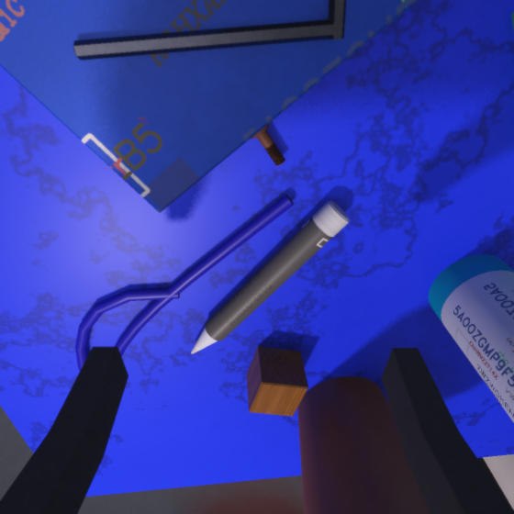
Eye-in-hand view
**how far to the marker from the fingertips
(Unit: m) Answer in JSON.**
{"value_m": 0.055}

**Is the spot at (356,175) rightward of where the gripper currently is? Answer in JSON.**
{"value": true}

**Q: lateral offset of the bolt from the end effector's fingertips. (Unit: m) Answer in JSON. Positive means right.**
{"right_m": 0.006}

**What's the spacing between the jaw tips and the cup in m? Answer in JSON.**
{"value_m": 0.110}

